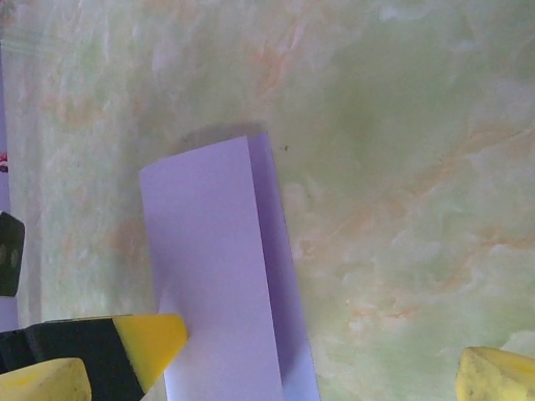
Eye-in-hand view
Operator: The gripper should point straight at the paper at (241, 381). How far must it move in each in-plane direction?
Robot: left by 1.3 centimetres; down by 8.7 centimetres
Operator: Range to the paper?
Robot: around 20.0 centimetres
